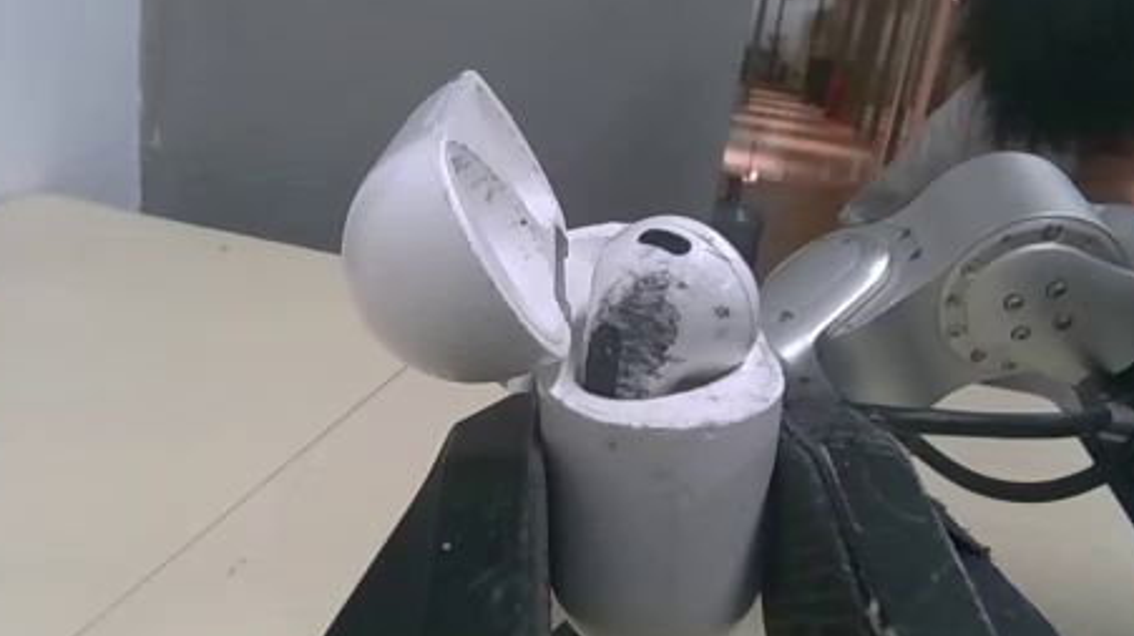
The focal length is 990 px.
> Would it be a mistake to describe the lid as being to the right of the small white earbud located at column 672, row 315 in this photo?
A. yes
B. no
A
> To set a cup at the far left of the pair in the image, next to which object should it go, the small white earbud located at column 672, row 315 or the lid?
A. the small white earbud
B. the lid
B
